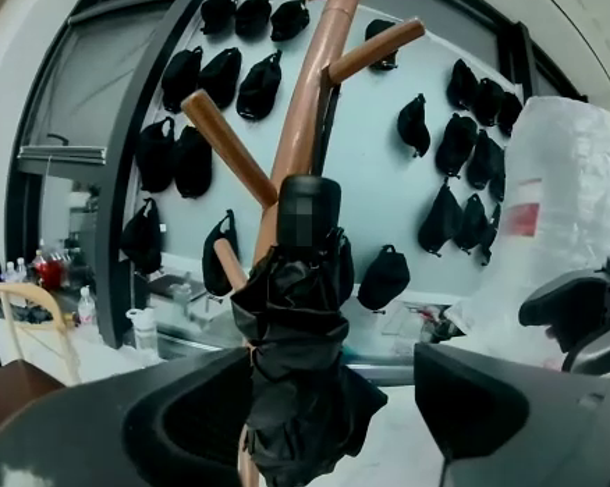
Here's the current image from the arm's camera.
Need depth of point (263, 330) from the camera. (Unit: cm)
10.2cm
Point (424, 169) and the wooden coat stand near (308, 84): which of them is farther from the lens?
point (424, 169)
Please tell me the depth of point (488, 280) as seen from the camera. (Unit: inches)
11.7in
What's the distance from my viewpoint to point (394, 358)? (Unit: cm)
87.7cm
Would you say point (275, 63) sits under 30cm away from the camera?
no
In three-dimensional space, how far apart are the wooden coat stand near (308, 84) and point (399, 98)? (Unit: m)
0.773m
